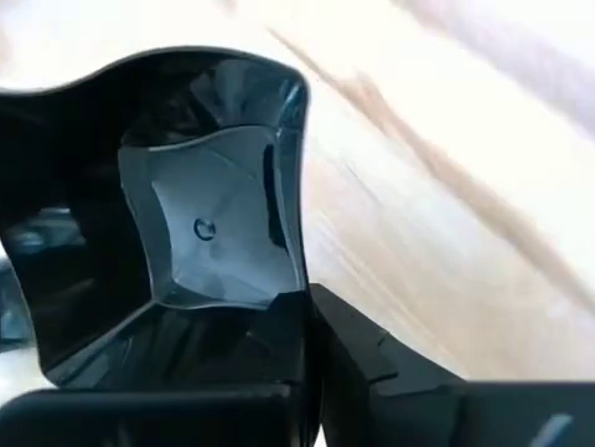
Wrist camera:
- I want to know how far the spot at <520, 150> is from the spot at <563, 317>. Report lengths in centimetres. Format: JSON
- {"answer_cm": 6.5}
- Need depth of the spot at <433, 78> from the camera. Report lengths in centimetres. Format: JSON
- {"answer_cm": 18.4}
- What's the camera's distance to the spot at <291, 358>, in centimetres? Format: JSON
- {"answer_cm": 6.6}
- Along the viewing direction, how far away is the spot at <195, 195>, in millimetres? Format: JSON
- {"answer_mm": 127}
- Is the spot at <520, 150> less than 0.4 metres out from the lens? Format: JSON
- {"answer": true}
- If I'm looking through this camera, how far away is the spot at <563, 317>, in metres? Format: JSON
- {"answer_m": 0.155}
